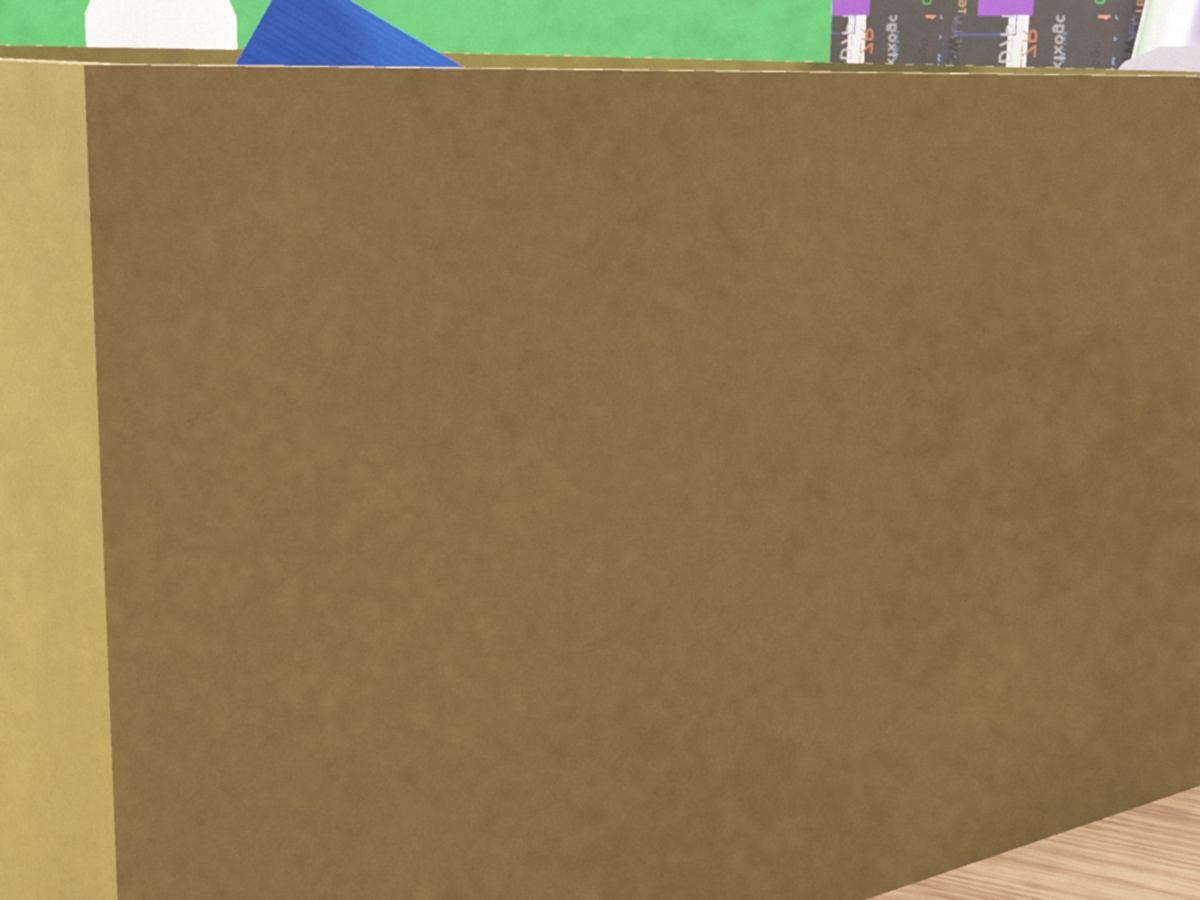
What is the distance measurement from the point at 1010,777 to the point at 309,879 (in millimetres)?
173

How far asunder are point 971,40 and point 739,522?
535 mm

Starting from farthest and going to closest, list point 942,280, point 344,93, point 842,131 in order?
point 942,280 > point 842,131 > point 344,93

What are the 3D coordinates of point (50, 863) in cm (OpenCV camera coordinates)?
(-9.3, 7.0, 31.1)

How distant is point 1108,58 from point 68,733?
1.985 ft

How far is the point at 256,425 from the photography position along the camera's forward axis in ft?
0.94

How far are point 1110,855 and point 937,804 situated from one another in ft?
0.15

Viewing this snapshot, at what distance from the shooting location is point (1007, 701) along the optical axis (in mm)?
403

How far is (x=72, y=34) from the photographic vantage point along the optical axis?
3905 mm

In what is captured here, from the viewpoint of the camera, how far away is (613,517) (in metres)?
0.33

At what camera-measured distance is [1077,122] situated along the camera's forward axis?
382 millimetres

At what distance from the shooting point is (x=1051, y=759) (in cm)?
41.6

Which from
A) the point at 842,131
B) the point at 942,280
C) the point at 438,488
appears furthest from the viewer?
the point at 942,280

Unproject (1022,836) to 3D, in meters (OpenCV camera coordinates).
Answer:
(0.095, 0.087, 0.415)

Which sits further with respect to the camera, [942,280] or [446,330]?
[942,280]

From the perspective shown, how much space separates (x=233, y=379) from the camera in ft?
0.92

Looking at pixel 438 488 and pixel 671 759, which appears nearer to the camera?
pixel 438 488

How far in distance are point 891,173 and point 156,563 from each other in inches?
6.29

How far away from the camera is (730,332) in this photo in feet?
1.11

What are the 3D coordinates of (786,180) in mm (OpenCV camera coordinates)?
(34, -49, 338)

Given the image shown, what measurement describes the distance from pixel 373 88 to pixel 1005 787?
21.8 centimetres

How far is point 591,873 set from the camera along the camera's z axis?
342 millimetres
